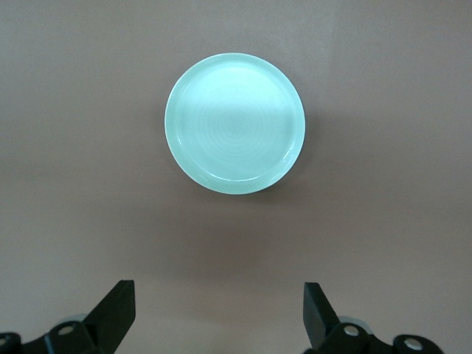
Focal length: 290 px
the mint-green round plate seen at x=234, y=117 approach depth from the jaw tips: 23.7 cm
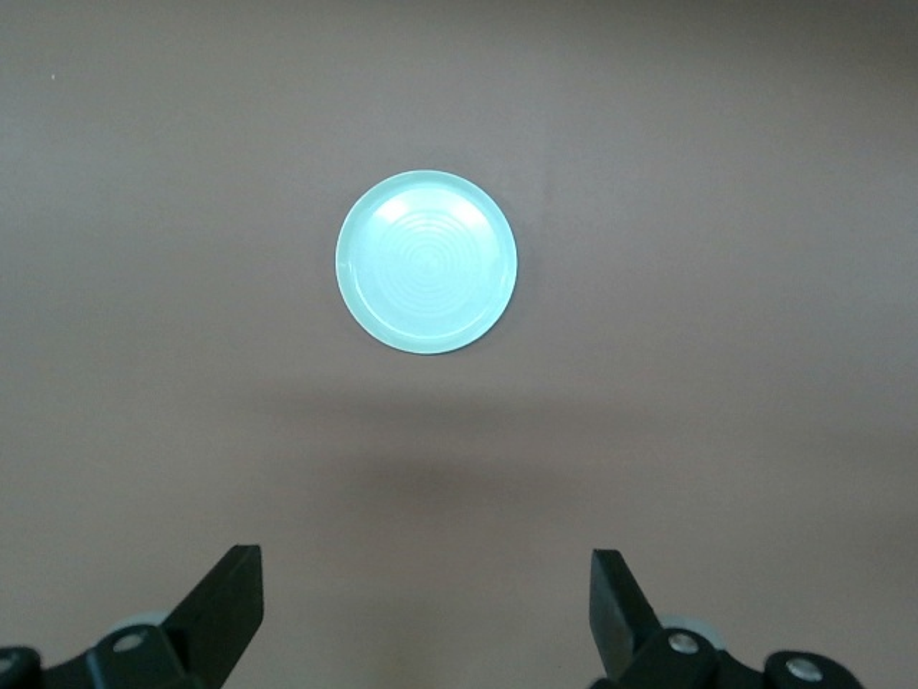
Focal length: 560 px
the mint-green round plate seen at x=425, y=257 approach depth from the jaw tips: 43.0 cm
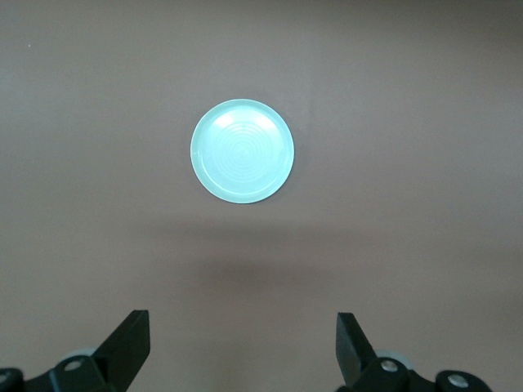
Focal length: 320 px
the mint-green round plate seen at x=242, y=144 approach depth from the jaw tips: 43.0 cm
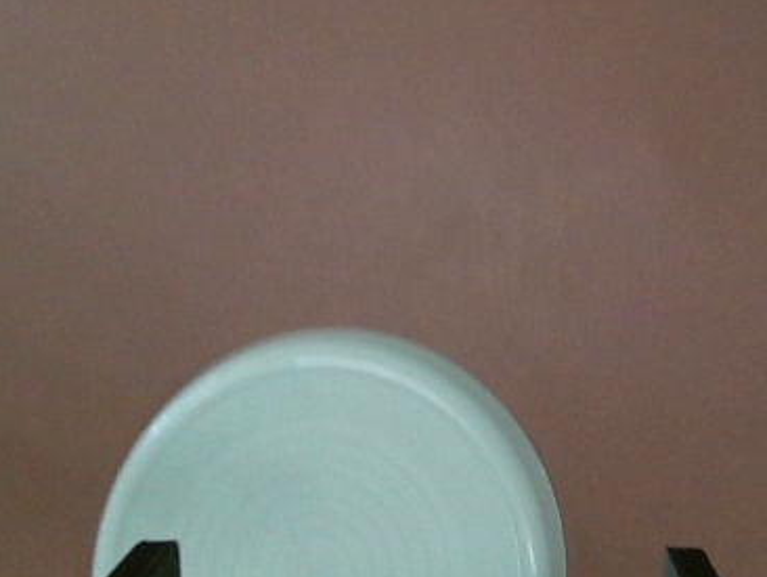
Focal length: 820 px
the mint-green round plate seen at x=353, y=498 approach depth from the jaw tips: 13.1 cm
